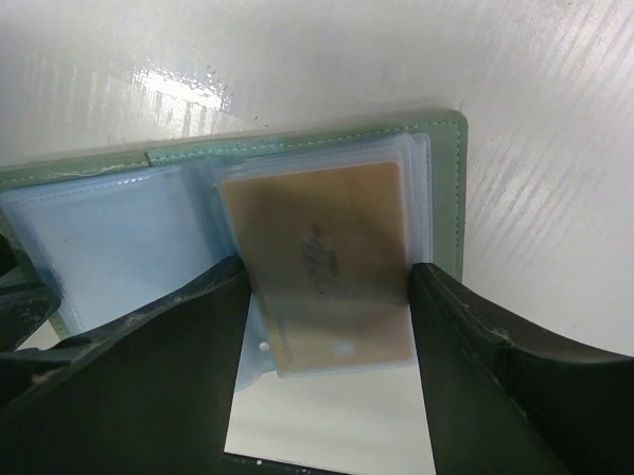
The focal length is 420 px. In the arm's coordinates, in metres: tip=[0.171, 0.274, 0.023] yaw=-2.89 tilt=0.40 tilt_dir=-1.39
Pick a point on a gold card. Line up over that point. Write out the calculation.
Gold card: pixel (321, 233)
Spot straight below the gripper: (329, 269)
Gap right in the image ≈ -0.002 m
Gap up in the image ≈ 0.019 m
Image right, in the arm's axes = (cos(yaw), sin(yaw)) = (cos(-2.89), sin(-2.89)) = (-0.969, -0.249)
Image up, in the arm's axes = (-sin(yaw), cos(yaw)) = (0.249, -0.969)
Move = gap right * image right + gap up * image up = -0.002 * (-0.969, -0.249) + 0.019 * (0.249, -0.969) = (0.007, -0.018) m
Goal = tip + move = (0.171, 0.274) + (0.007, -0.018) = (0.178, 0.256) m
Length of the move = sqrt(0.007^2 + (-0.018)^2) = 0.019 m
Already lined up (within 0.02 m)? 0.019 < 0.02, so yes
